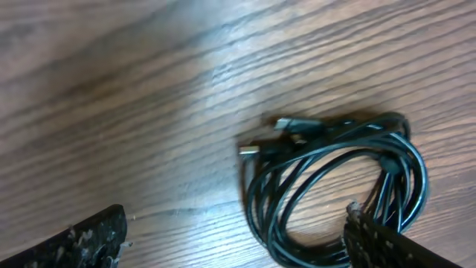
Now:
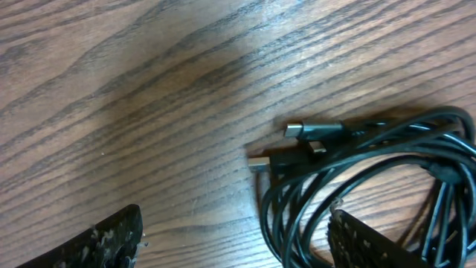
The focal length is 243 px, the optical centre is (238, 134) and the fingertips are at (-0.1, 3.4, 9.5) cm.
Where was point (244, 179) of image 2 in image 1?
[232, 166]
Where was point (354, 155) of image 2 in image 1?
[330, 145]
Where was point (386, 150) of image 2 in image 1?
[351, 143]
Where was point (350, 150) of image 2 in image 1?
[326, 141]
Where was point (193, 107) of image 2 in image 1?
[193, 98]
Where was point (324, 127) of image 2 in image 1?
[306, 122]
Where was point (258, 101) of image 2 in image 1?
[251, 97]
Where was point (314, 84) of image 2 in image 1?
[297, 87]
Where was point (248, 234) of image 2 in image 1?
[231, 217]
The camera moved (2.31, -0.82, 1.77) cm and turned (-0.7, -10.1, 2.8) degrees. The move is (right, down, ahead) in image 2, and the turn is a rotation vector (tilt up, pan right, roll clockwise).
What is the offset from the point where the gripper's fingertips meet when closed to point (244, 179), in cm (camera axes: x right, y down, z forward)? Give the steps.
Same point in image 1: (232, 166)
Lens distortion: small
Corrected for the turn = (232, 166) rotated by (0.7, 10.1, -2.8) degrees = (277, 163)
Parallax in x = 277 - 244 = 33 px
Pixels from centre = 277 - 238 = 39 px
Depth = (focal length × move right - pixels from centre × move ahead) / parallax = (243 × 2.31 - 39 × 1.77) / 33 = (561.33 - 69.03) / 33 = 492.3 / 33 = 14.9 cm
Right of the camera = (x - centre x) × depth / focal length = (244 - 238) × 14.9 / 243 = 0.4 cm
Down from the camera = (y - centre y) × depth / focal length = (179 - 134) × 14.9 / 243 = 2.8 cm
Offset = (right, down, depth) - fingertips = (0.4, 2.8, 14.9) - (-0.1, 3.4, 9.5) = (0.5, -0.6, 5.4) cm
Would closing now pinch that exact spot? no
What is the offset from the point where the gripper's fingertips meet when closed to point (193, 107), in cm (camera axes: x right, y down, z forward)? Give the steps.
Same point in image 1: (193, 98)
Lens distortion: small
Corrected for the turn = (193, 98) rotated by (0.7, 10.1, -2.8) degrees = (235, 97)
Parallax in x = 235 - 193 = 42 px
Pixels from centre = 235 - 238 = -3 px
Depth = (focal length × move right - pixels from centre × move ahead) / parallax = (243 × 2.31 - (-3) × 1.77) / 42 = (561.33 - (-5.31)) / 42 = 566.64 / 42 = 13.5 cm
Right of the camera = (x - centre x) × depth / focal length = (193 - 238) × 13.5 / 243 = -2.5 cm
Down from the camera = (y - centre y) × depth / focal length = (107 - 134) × 13.5 / 243 = -1.5 cm
Offset = (right, down, depth) - fingertips = (-2.5, -1.5, 13.5) - (-0.1, 3.4, 9.5) = (-2.4, -4.9, 4.0) cm
Would closing now pinch that exact spot? no
